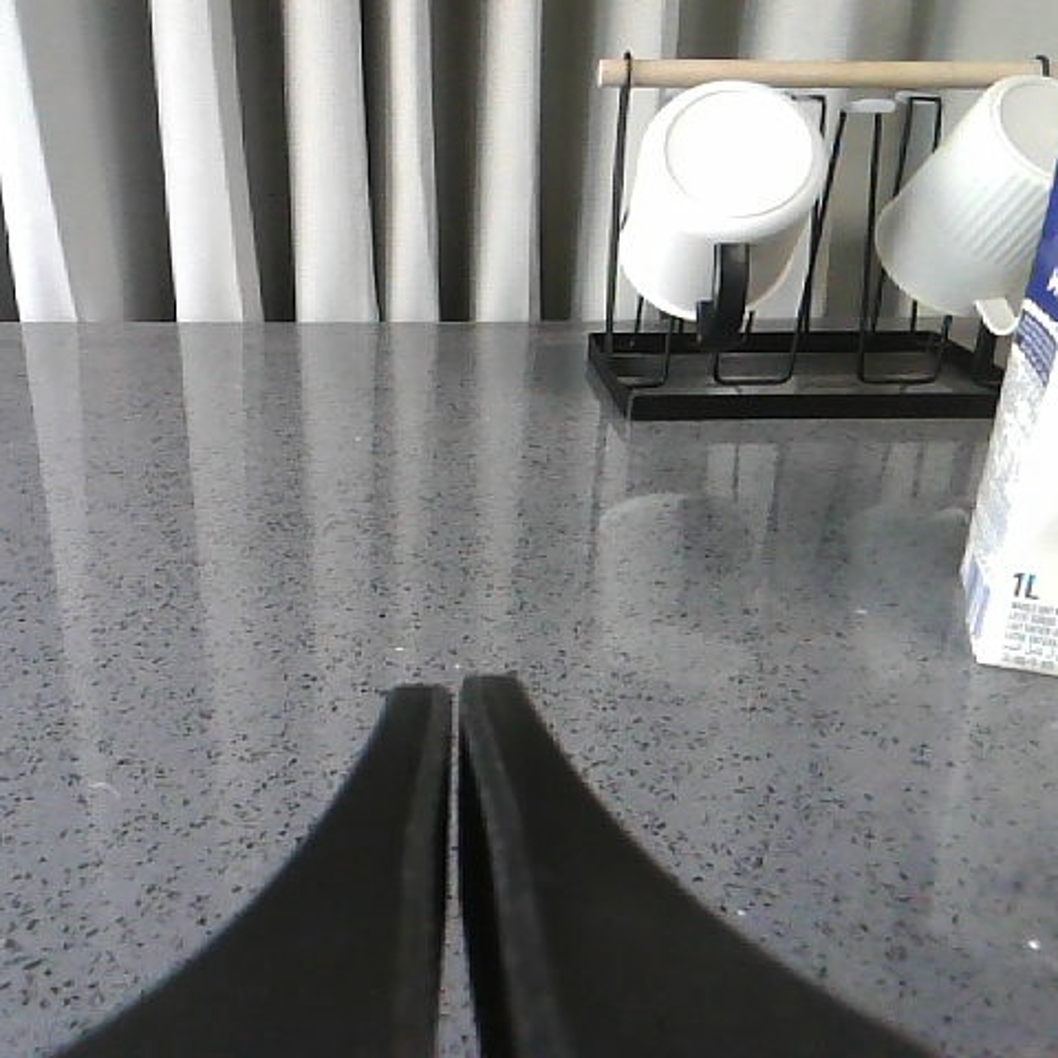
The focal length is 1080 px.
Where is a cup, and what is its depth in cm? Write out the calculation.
Location: (957, 232)
Edges: (936, 309), (1000, 80)
Size in the image = √((1000 − 936)² + (309 − 80)²) = 238 px
Actual size ≈ 11.5 cm
Distance from the camera = focal length × actual size / size in the image = 1080 × 11.5 / 238 = 52.2 cm
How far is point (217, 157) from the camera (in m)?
0.73
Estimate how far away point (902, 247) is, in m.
0.57
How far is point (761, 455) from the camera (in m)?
0.54
